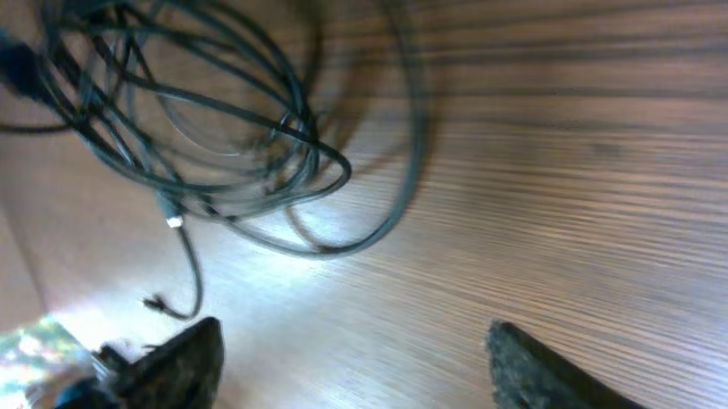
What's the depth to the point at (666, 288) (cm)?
10.7 centimeters

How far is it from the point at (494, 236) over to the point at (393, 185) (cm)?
4.5 centimeters

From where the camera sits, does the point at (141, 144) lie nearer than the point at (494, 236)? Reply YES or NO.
NO

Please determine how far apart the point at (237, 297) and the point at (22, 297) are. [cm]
76.7 centimeters

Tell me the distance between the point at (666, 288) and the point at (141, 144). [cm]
31.9 centimeters

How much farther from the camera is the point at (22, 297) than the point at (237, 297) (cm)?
47.3 centimeters

